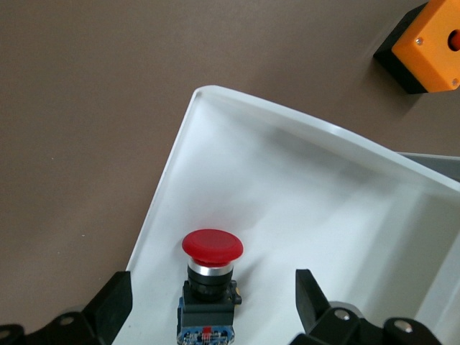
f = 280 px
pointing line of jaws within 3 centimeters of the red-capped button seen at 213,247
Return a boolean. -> true
